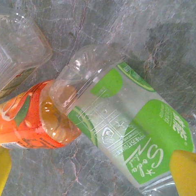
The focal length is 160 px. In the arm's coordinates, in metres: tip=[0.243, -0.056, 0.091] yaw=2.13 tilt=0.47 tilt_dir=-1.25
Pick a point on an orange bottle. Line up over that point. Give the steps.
Orange bottle: pixel (7, 123)
Where the gripper would land: (101, 141)
Offset right in the image ≈ -0.092 m
Offset up in the image ≈ -0.007 m, after correcting for the viewing angle (in raw pixels, the point is above the landing spot)
Image right, in the arm's axes = (cos(yaw), sin(yaw)) = (cos(2.13), sin(2.13)) = (-0.531, 0.848)
Image up, in the arm's axes = (-sin(yaw), cos(yaw)) = (-0.848, -0.531)
Move = offset right × image right + offset up × image up = -0.092 × (-0.531, 0.848) + (-0.007) × (-0.848, -0.531) = (0.055, -0.074) m
New position = tip + move = (0.243, -0.056) + (0.055, -0.074) = (0.298, -0.130) m
Length of the move = √(0.055² + (-0.074)²) = 0.092 m
Lined up before moving (within 0.02 m)? 0.092 ≥ 0.02, so no
